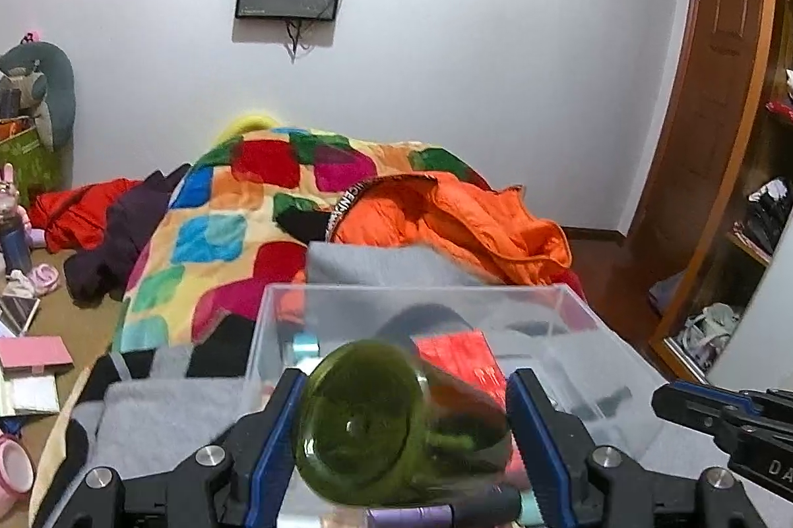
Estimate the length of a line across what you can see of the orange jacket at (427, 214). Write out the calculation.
Actual size ≈ 37.6 cm
Opposite edges: (346, 195), (569, 249)
Size in the image = √((569 − 346)² + (249 − 195)²) = 229 px
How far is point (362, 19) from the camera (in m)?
1.41
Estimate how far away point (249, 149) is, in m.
0.80
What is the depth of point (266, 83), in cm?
146.1
